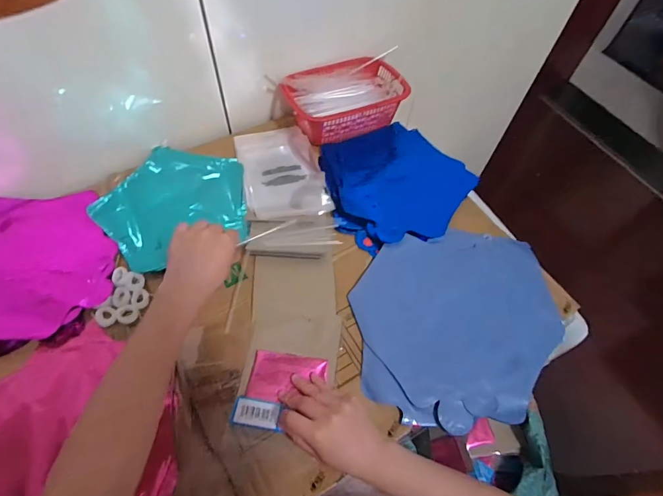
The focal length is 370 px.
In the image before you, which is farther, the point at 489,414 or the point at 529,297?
the point at 529,297

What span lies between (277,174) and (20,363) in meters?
0.432

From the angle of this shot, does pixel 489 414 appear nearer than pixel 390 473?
No

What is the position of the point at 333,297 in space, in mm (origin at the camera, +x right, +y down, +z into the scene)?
(3, 69, 523)

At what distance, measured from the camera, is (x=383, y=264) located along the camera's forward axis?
0.556 m

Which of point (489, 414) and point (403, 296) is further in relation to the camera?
point (403, 296)

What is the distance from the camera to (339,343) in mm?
494

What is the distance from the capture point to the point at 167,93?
2.117 ft

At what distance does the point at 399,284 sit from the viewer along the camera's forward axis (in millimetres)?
545

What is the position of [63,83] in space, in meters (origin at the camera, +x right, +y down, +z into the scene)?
(-0.407, -0.250, 0.562)

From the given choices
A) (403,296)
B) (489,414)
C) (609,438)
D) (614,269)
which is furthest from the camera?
(614,269)

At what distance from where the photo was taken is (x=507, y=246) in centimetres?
59.4

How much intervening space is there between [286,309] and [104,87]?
0.470 metres

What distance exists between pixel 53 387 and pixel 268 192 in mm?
382

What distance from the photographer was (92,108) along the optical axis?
612mm

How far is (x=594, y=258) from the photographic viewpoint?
177.8 cm

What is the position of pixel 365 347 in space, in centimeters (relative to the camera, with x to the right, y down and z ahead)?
(4.5, 13.2, 49.5)

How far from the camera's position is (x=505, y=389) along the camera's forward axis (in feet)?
1.579

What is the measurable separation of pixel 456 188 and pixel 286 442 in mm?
459

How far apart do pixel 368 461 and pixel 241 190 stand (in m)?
0.427

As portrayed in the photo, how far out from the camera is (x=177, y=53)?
23.69 inches

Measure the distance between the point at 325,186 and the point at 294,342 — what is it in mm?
267

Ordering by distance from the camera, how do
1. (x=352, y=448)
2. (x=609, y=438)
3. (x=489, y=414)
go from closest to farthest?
1. (x=352, y=448)
2. (x=489, y=414)
3. (x=609, y=438)
